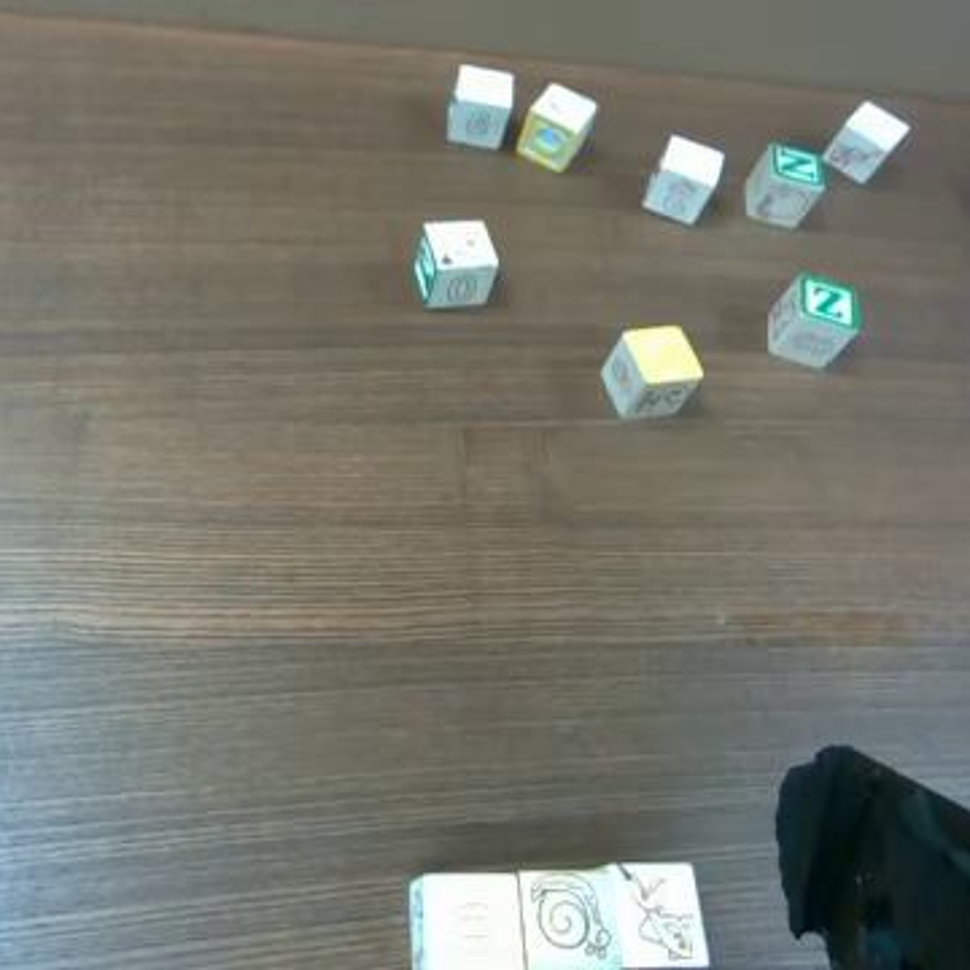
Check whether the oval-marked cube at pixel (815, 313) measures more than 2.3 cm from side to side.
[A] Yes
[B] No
[A] Yes
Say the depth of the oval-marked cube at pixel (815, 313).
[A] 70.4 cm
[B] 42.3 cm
[B] 42.3 cm
